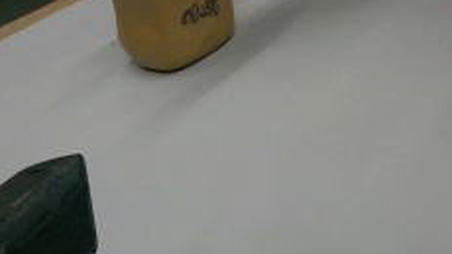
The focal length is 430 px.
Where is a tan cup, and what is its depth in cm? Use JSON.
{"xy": [171, 0], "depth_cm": 26.3}
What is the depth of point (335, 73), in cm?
26.4
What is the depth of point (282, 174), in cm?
20.7
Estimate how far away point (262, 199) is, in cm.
19.7
